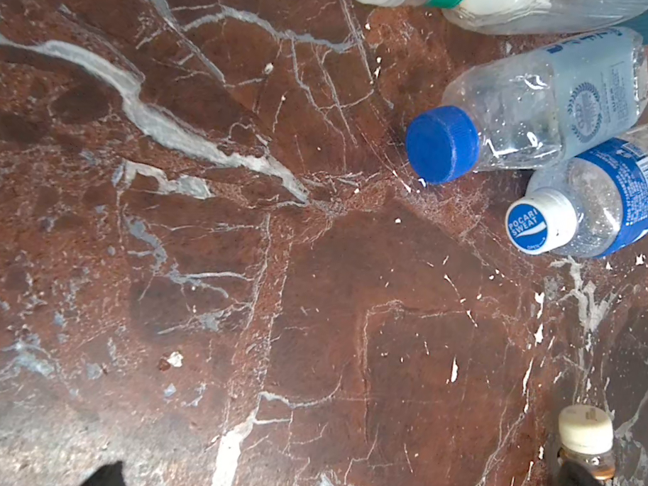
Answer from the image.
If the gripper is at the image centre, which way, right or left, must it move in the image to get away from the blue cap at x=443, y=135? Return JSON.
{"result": "left"}
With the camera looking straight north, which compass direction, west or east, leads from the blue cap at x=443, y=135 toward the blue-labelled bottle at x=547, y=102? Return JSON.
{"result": "east"}
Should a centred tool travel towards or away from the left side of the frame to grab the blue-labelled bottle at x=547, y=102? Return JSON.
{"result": "away from"}
